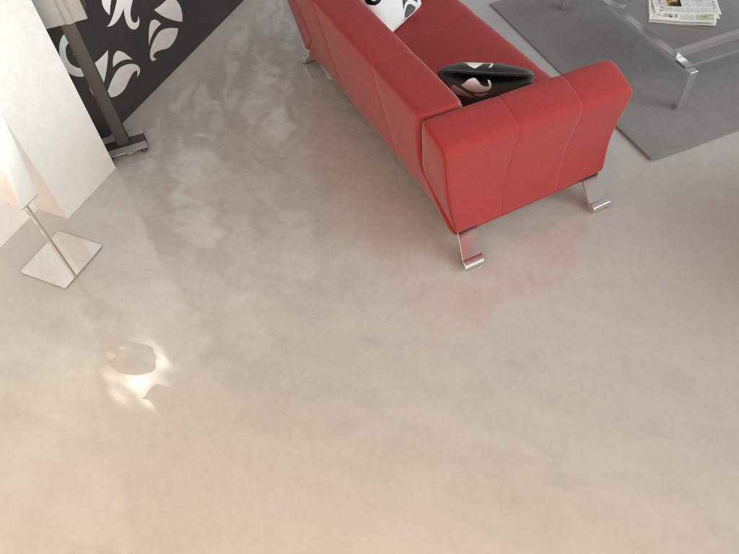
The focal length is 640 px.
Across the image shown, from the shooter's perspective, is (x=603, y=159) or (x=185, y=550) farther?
(x=603, y=159)

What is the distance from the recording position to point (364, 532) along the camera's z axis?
7.29 ft

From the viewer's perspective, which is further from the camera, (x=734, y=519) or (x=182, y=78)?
(x=182, y=78)

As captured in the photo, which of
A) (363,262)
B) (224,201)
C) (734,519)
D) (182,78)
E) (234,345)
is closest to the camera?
(734,519)

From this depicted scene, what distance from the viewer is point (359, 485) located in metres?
2.32

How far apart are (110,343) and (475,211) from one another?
5.53 ft

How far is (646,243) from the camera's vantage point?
292 cm

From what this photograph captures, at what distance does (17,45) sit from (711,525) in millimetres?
3274

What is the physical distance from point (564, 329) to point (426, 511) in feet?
3.15

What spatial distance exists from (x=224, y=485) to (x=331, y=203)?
1.46 m

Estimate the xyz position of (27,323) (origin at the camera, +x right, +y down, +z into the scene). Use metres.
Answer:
(-1.54, 0.21, 2.87)

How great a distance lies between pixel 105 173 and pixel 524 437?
8.26 feet

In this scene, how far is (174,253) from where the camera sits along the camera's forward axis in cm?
307

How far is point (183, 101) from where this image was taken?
3809mm

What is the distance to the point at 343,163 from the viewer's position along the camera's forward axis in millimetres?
3385

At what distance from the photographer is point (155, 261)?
120 inches

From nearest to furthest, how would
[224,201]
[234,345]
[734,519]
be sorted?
1. [734,519]
2. [234,345]
3. [224,201]

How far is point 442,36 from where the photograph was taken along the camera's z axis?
3.36 meters

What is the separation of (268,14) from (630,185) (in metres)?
2.66

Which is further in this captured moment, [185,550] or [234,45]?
[234,45]

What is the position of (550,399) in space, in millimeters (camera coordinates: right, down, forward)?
(701, 477, 2482)

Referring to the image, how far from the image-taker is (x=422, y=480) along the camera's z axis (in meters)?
2.32

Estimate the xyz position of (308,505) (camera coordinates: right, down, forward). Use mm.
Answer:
(-218, 818, 2292)
